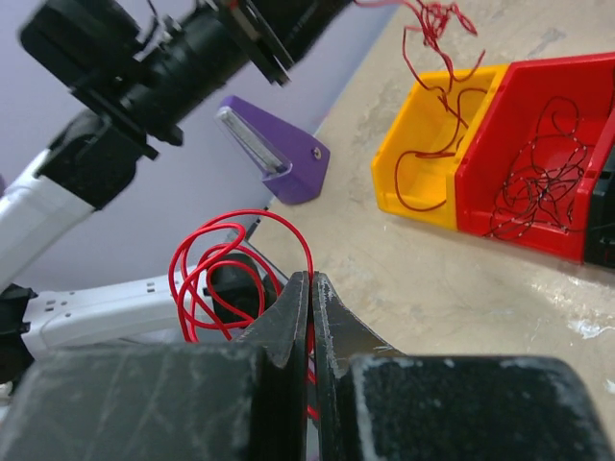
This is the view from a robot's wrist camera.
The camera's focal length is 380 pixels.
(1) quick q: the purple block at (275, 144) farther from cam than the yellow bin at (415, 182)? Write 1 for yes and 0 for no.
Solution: 1
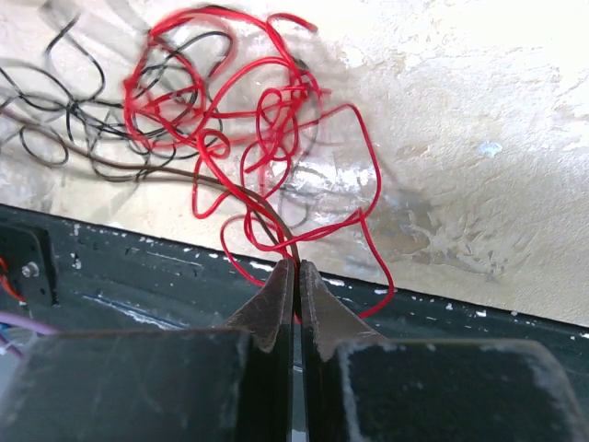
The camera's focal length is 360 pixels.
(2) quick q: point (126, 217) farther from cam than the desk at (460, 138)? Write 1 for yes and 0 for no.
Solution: 1
